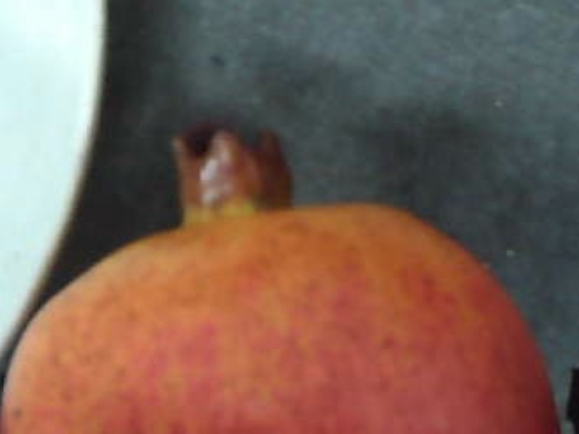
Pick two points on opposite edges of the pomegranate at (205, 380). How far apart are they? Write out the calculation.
Physical size: about 6.4 cm
Edge pixels: (7, 380), (546, 380)
Size in pixels = 546 - 7 = 539 px
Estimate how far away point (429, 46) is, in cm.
14.5
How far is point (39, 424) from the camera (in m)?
0.086
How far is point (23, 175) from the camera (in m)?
0.144
